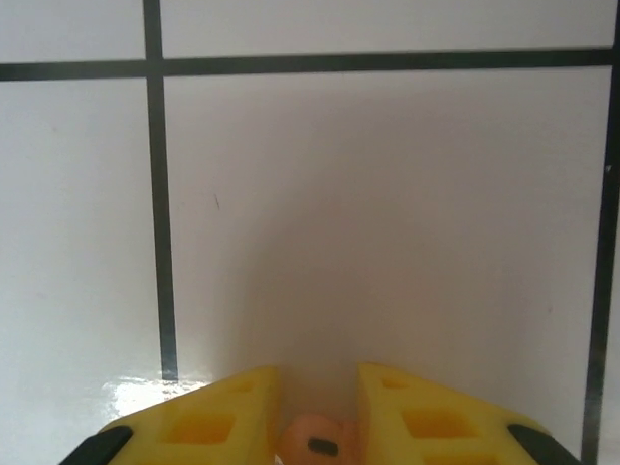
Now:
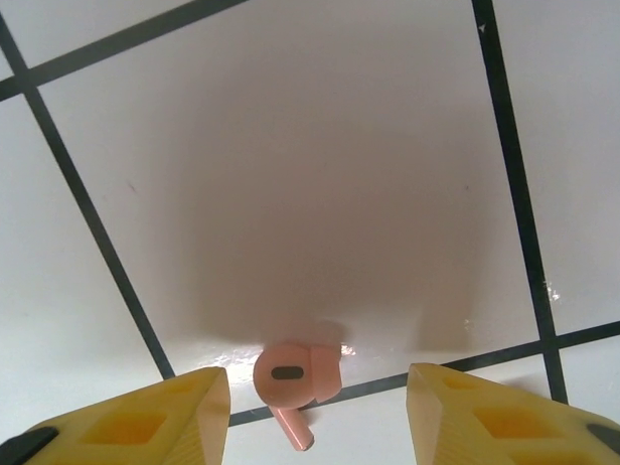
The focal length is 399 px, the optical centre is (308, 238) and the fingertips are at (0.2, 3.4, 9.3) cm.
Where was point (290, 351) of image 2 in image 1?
[324, 423]
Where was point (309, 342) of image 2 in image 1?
[342, 418]
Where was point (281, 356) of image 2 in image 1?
[316, 427]
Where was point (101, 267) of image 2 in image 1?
[148, 271]
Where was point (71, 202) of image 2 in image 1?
[147, 198]
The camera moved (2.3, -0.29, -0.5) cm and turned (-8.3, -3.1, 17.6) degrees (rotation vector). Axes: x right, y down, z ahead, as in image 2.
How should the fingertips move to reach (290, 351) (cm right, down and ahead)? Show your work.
Match in image 1: (324, 423)
Lens distortion: small
With the camera's turn undone = (324, 423) rotated by (8.3, 3.1, -17.6) degrees = (388, 343)
Parallax in x = 388 - 290 = 98 px
Pixels from centre = 388 - 308 = 80 px
Depth = (focal length * move right - pixels from centre * move ahead) / parallax = (399 * 2.3 - 80 * (-0.5)) / 98 = (917.7 - (-40)) / 98 = 957.7 / 98 = 9.8 cm
Right of the camera = (x - centre x) * depth / focal length = (290 - 308) * 9.8 / 399 = -0.4 cm
Down from the camera = (y - centre y) * depth / focal length = (351 - 238) * 9.8 / 399 = 2.8 cm
Offset = (right, down, depth) - fingertips = (-0.4, 2.8, 9.8) - (0.2, 3.4, 9.3) = (-0.6, -0.6, 0.5) cm
Is that point where the fingertips would close? maybe
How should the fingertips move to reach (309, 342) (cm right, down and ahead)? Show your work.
Match in image 1: (342, 418)
Lens distortion: small
With the camera's turn undone = (342, 418) rotated by (8.3, 3.1, -17.6) degrees = (404, 334)
Parallax in x = 404 - 309 = 95 px
Pixels from centre = 404 - 308 = 96 px
Depth = (focal length * move right - pixels from centre * move ahead) / parallax = (399 * 2.3 - 96 * (-0.5)) / 95 = (917.7 - (-48)) / 95 = 965.7 / 95 = 10.2 cm
Right of the camera = (x - centre x) * depth / focal length = (309 - 308) * 10.2 / 399 = 0.0 cm
Down from the camera = (y - centre y) * depth / focal length = (342 - 238) * 10.2 / 399 = 2.7 cm
Offset = (right, down, depth) - fingertips = (0.0, 2.7, 10.2) - (0.2, 3.4, 9.3) = (-0.2, -0.7, 0.9) cm
Is that point where the fingertips would close? maybe
